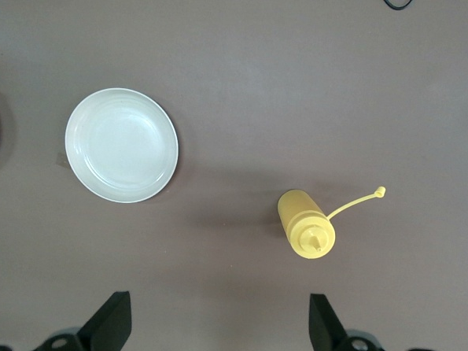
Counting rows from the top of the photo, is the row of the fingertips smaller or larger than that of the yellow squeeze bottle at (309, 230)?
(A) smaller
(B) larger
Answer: B
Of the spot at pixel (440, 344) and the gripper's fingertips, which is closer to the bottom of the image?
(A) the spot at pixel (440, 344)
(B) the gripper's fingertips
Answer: A
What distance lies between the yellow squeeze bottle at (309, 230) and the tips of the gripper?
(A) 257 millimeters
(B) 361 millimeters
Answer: A
